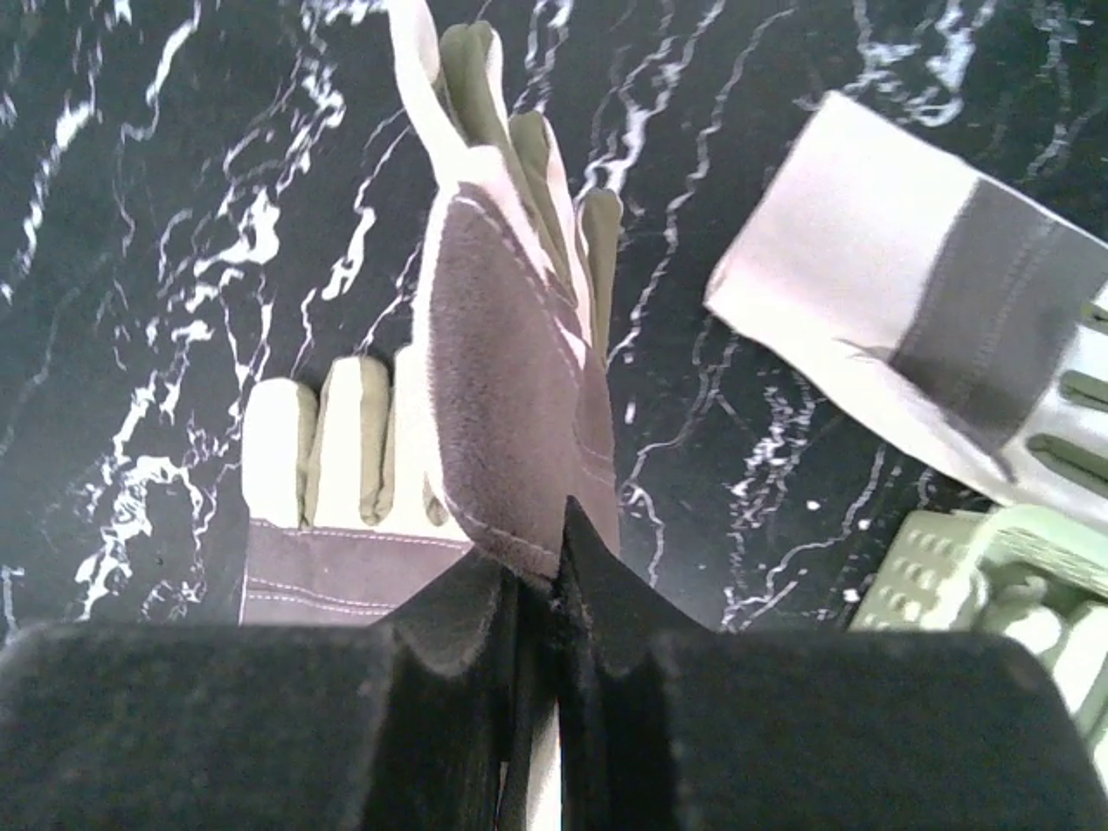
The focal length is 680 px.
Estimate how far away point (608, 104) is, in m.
0.35
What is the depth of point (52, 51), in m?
0.37
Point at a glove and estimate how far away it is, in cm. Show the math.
Position in the image: (940, 303)
Edge pixels: (888, 438), (1025, 200)
Size in pixels = √((1025 − 888)² + (438 − 200)²) = 275 px
Actual size ≈ 13.3 cm
Distance from the camera = focal length × actual size ÷ size in pixels = 680 × 13.3 ÷ 275 = 32.9 cm
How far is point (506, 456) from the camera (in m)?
0.10
